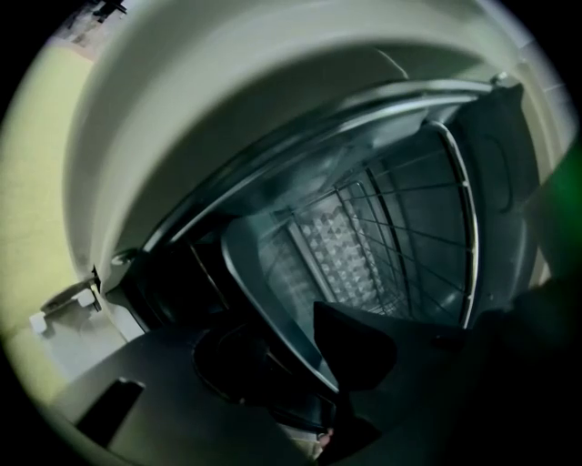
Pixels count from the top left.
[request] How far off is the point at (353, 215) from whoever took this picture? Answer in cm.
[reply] Roughly 25.2 centimetres.
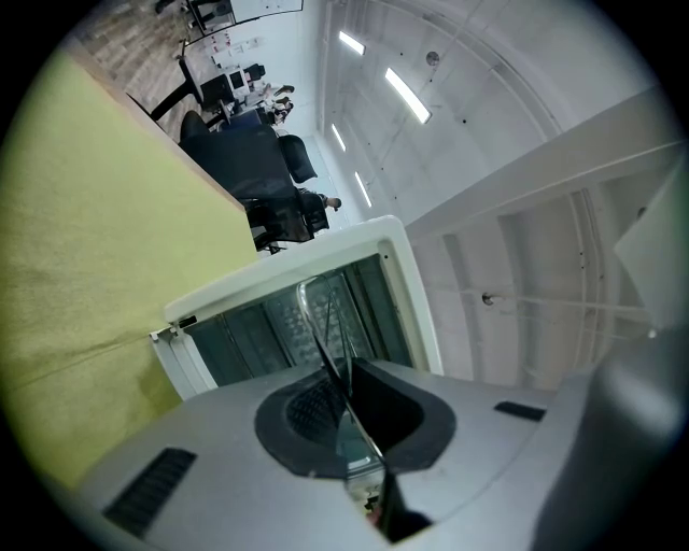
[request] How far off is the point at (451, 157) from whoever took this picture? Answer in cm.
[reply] Roughly 225.5 centimetres.
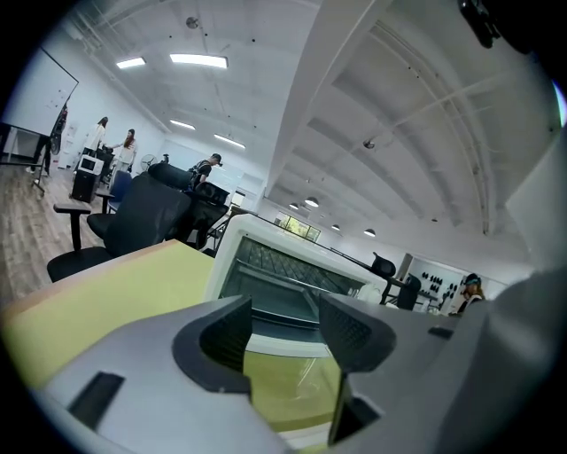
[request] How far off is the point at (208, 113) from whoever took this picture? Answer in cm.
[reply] Roughly 342.8 centimetres.
